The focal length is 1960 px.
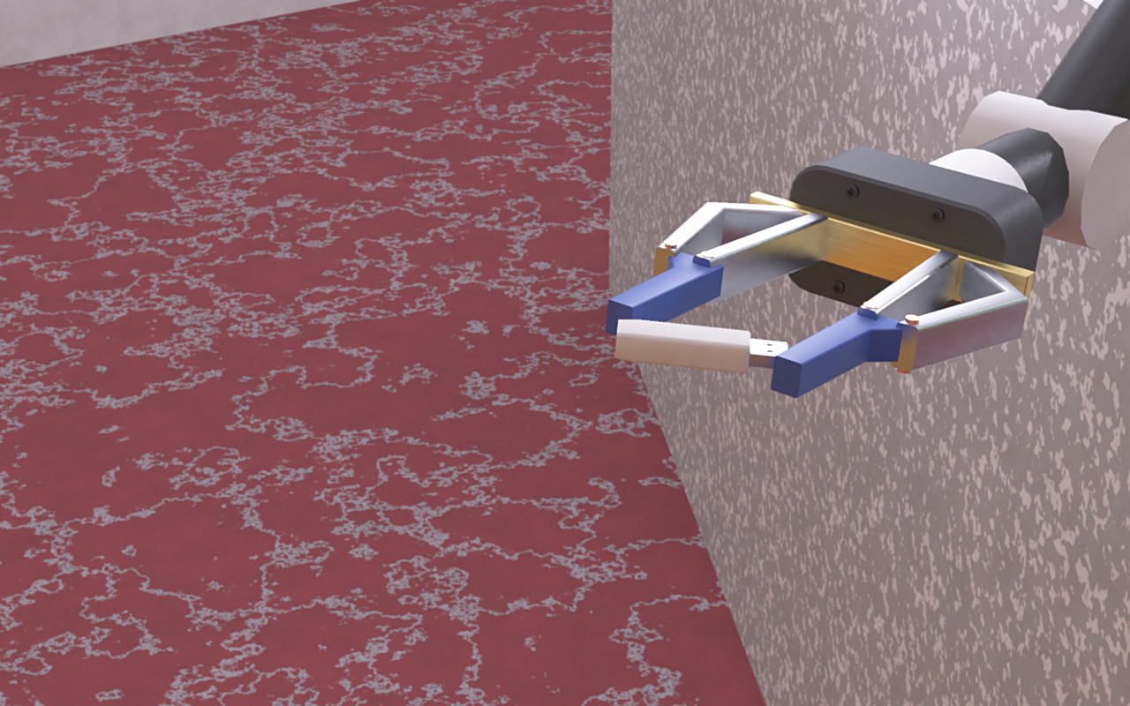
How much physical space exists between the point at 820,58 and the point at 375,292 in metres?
1.39

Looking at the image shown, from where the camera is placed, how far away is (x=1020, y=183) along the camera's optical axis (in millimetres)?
751

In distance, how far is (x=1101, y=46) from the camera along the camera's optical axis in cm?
82.2

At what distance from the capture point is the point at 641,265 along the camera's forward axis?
2.58 m

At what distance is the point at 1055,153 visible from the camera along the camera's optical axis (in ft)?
2.58

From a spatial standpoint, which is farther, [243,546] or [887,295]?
[243,546]

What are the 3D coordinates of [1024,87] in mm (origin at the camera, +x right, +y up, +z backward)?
(266, 153, -1132)

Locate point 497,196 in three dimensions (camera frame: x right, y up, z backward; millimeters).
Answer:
(-112, 261, -3257)

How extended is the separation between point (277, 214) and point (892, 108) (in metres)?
1.91

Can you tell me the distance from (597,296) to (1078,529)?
1.81 meters

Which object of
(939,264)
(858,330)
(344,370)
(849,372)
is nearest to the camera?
(858,330)

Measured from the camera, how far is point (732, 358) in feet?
1.98

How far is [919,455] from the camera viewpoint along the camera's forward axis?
1376mm

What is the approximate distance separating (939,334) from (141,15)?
367.2cm

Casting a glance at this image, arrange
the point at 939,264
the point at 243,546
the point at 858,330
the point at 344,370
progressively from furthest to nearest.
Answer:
the point at 344,370, the point at 243,546, the point at 939,264, the point at 858,330

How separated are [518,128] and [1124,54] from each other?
279.8 cm

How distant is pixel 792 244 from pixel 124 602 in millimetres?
1548

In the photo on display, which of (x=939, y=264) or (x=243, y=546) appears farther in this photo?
(x=243, y=546)

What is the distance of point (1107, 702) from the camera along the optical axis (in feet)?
3.46

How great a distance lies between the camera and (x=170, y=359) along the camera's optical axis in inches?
105.19

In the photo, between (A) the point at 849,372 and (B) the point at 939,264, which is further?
(A) the point at 849,372

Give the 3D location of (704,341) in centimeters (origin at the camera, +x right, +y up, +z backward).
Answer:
(4.3, 0.4, -60.3)

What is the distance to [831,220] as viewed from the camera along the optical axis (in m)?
0.71
